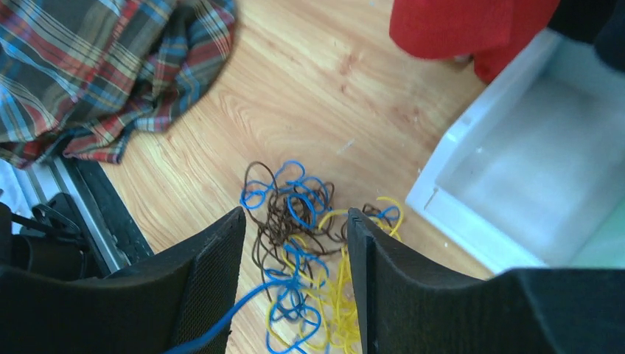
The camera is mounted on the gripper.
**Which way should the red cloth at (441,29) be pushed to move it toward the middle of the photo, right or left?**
left

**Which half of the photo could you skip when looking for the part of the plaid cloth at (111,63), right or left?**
right

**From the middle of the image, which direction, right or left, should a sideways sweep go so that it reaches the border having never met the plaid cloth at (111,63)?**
right

